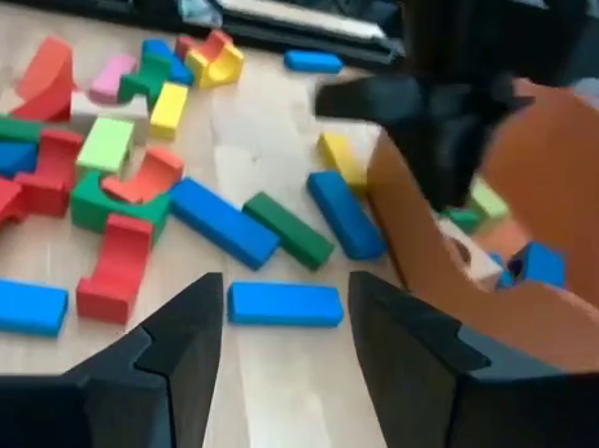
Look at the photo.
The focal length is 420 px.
which way should the yellow block at pixel (169,109) move sideways to be horizontally centered in the image? one word please.
right
Please say which is farther from the gripper's fingertips: the green block at pixel (310,247) or the pink block at pixel (119,66).
pink block
With the orange arch block at pixel (157,176) as the goal, is the required motion of the green block at pixel (310,247) to the left or to the right in the image?
left
To head to the green block at pixel (310,247), should the orange arch block at pixel (157,176) move down or up in the image?
down
As seen in the frame, should the yellow block at pixel (169,109) be carried up or down to reach the green block at pixel (310,247)?
down
